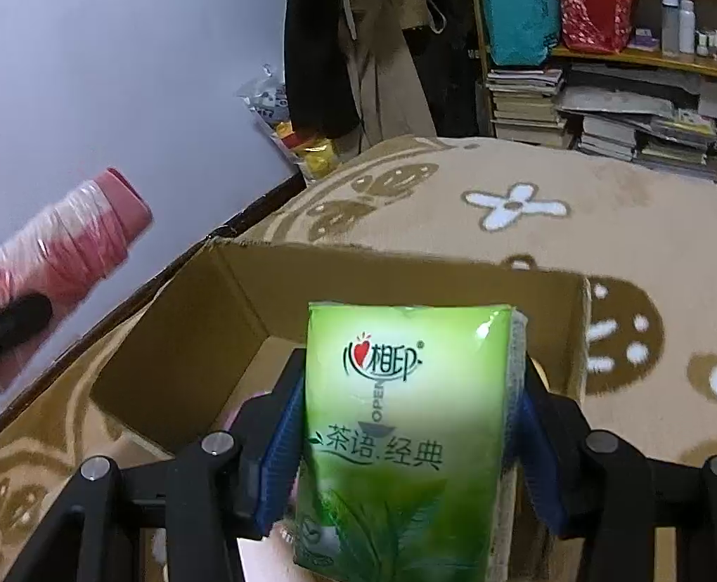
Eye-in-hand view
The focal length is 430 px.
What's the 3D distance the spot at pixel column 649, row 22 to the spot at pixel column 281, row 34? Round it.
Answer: 107cm
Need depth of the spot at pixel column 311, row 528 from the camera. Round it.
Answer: 10cm
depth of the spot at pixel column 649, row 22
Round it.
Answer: 77cm
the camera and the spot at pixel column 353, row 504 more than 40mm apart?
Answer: Yes
